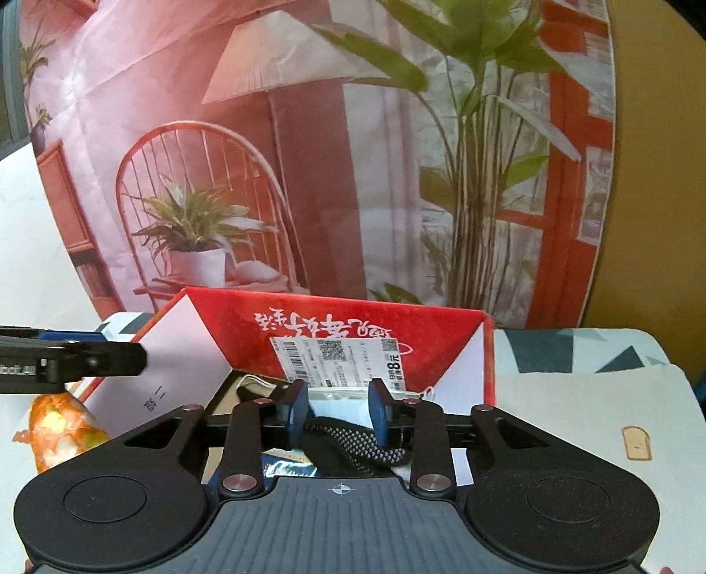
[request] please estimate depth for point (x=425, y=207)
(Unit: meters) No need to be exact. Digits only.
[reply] 0.46
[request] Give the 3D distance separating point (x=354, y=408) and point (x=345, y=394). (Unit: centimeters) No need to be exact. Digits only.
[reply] 2
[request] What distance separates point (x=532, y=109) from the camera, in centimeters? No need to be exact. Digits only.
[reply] 32
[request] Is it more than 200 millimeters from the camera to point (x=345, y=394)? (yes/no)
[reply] yes
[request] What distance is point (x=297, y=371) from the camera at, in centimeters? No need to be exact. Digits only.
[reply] 35
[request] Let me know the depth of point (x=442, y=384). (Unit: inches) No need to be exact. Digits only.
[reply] 11
